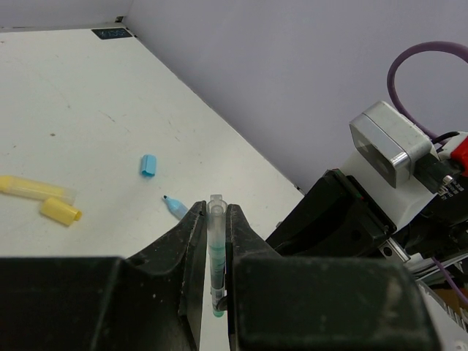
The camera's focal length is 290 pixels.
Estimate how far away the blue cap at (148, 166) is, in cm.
51.7
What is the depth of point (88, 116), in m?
0.49
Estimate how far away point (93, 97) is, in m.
0.53
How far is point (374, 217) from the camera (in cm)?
18.6
